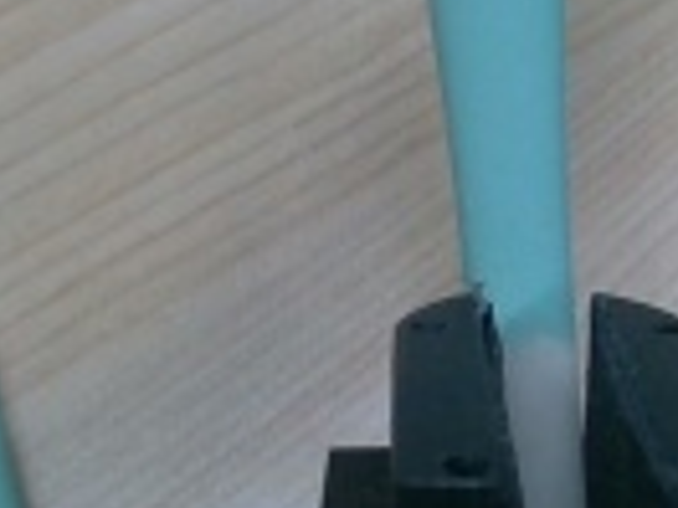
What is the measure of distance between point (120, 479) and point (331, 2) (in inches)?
3.59

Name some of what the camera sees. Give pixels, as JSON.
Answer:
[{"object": "teal spatula", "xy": [490, 23]}]

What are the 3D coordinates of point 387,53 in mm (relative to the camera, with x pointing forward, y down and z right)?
(195, -34, 9)

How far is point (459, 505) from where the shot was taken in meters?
0.073

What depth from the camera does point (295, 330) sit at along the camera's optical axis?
0.171 meters

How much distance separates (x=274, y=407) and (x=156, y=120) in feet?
0.182

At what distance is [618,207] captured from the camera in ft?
0.586

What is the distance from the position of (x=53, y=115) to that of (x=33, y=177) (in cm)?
1.2

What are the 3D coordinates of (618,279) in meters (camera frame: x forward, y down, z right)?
(0.172, 0.004, 0.044)

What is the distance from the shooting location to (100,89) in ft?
0.636

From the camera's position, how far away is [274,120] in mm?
189

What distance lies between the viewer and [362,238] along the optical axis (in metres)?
0.178

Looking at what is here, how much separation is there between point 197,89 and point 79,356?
51 millimetres

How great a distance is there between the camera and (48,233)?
0.181 m

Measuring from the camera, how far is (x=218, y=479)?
0.160 m
